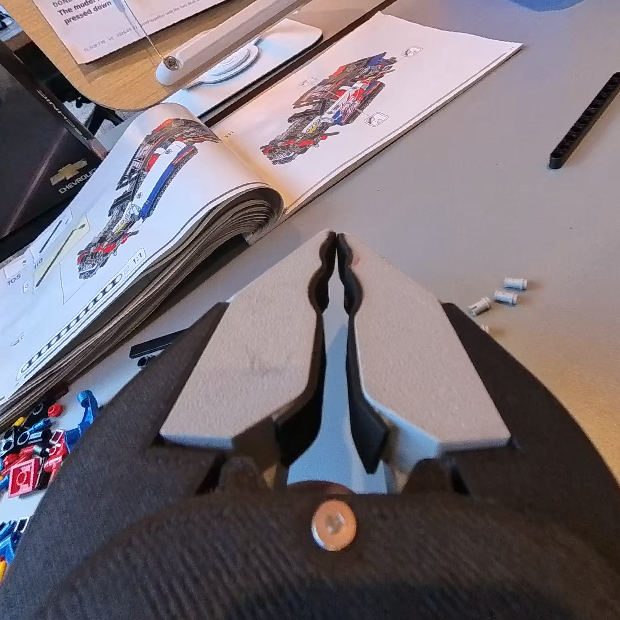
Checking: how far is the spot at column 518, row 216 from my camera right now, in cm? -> 19.0
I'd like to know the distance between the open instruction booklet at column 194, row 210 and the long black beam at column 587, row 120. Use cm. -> 24.6
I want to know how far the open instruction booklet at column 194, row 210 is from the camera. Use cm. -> 23.4
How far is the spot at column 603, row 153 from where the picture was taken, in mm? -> 188
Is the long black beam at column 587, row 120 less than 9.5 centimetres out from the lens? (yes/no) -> No
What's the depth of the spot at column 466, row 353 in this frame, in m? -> 0.080
